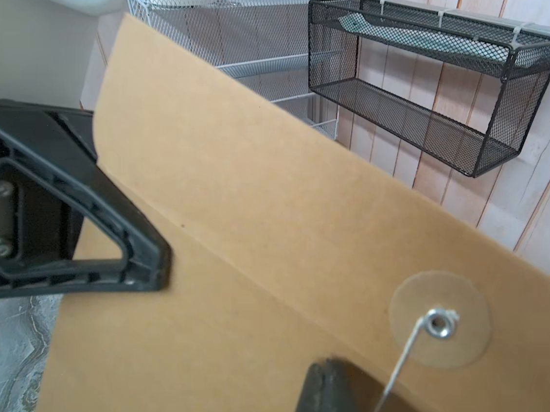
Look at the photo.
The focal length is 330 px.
The depth gap between the point at (328, 399) and the farther point at (418, 8) is 14.6 inches.
In camera coordinates, the point at (421, 334) has a depth of 3.1 inches.
The vector from the point at (145, 306) to the point at (421, 334) has a length of 3.6 inches.
The point at (514, 300) and the point at (145, 306) differ in depth, and the closer of them is the point at (514, 300).
The camera is separated from the point at (259, 304) by 3.9 inches.
Between the point at (213, 24) and the point at (418, 8), the distance is 12.8 inches.
The distance between the lens and the point at (213, 24) is 21.6 inches.
